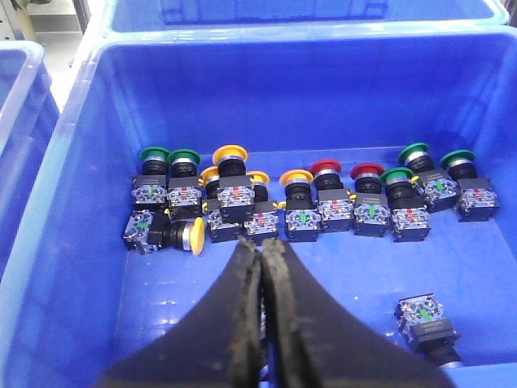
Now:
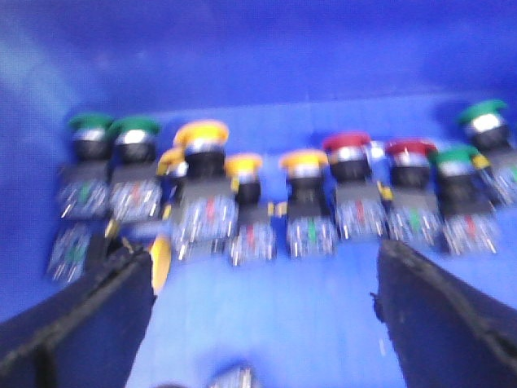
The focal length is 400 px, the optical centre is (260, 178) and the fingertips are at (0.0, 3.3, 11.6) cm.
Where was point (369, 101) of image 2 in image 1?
[340, 150]
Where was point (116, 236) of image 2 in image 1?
[169, 219]
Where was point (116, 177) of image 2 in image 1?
[171, 183]
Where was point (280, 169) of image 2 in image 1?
[281, 185]
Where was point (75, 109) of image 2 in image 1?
[145, 146]
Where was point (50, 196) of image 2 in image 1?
[128, 193]
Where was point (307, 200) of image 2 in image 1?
[299, 198]
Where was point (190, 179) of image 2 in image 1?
[222, 177]
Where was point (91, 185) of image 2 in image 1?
[155, 187]
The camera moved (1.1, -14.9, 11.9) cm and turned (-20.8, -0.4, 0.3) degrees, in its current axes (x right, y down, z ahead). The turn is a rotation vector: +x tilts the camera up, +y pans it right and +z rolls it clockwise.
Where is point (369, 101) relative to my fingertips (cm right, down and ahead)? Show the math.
Same point in image 1: (340, 150)
Lens distortion: small
With the camera's turn undone = (340, 150) rotated by (20.8, 0.4, -0.3) degrees = (350, -8)
Disparity in y = -8 - 101 = -109 px
Pixels from centre = -8 - 178 = -186 px
Depth = (focal length * move down - pixels from centre * move ahead) / disparity = (400 * (-14.9) - (-186) * 11.9) / (-109) = (-5960 - (-2213.4)) / (-109) = -3746.6 / (-109) = 34.4 cm
Right of the camera = (x - centre x) * depth / focal length = (369 - 260) * 34.4 / 400 = 9.4 cm
Down from the camera = (y - centre y) * depth / focal length = (101 - 178) * 34.4 / 400 = -6.6 cm
Offset = (right, down, depth) - fingertips = (9.4, -6.6, 34.4) - (0.0, 3.3, 11.6) = (9.4, -9.9, 22.8) cm
Would closing now pinch that exact spot? no
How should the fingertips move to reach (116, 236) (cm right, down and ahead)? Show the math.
Same point in image 1: (169, 219)
Lens distortion: small
With the camera's turn undone = (169, 219) rotated by (20.8, 0.4, -0.3) degrees = (169, 72)
Disparity in y = 72 - 236 = -164 px
Pixels from centre = 72 - 178 = -106 px
Depth = (focal length * move down - pixels from centre * move ahead) / disparity = (400 * (-14.9) - (-106) * 11.9) / (-164) = (-5960 - (-1261.4)) / (-164) = -4698.6 / (-164) = 28.7 cm
Right of the camera = (x - centre x) * depth / focal length = (116 - 260) * 28.7 / 400 = -10.3 cm
Down from the camera = (y - centre y) * depth / focal length = (236 - 178) * 28.7 / 400 = 4.2 cm
Offset = (right, down, depth) - fingertips = (-10.3, 4.2, 28.7) - (0.0, 3.3, 11.6) = (-10.3, 0.9, 17.1) cm
Would closing now pinch that exact spot? no
